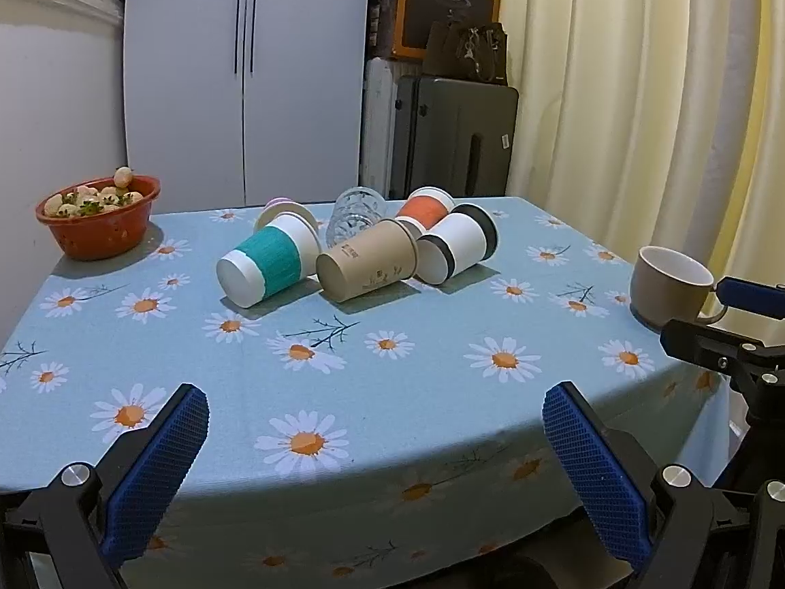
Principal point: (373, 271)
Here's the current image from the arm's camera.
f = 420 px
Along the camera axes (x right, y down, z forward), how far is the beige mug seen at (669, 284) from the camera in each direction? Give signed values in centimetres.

[30.5, 1.4, 36.5]

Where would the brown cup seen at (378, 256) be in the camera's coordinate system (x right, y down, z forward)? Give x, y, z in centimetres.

[0.0, -1.4, 40.8]

